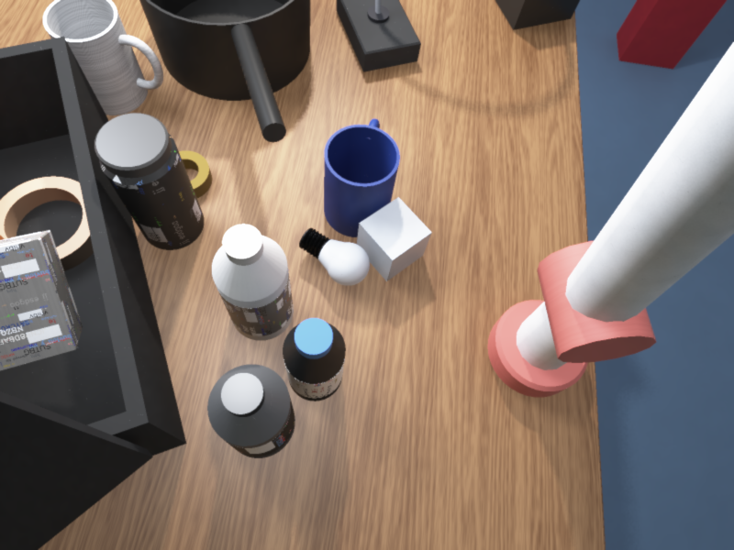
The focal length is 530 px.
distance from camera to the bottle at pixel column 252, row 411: 15.1 in
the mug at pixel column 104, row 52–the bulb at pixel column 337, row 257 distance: 13.0 in
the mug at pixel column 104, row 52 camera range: 22.2 in
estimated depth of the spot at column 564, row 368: 20.3 in
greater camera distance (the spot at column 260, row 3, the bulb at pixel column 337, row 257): the spot at column 260, row 3
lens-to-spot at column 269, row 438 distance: 16.3 in
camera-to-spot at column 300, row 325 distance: 16.6 in
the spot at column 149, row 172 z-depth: 17.8 in
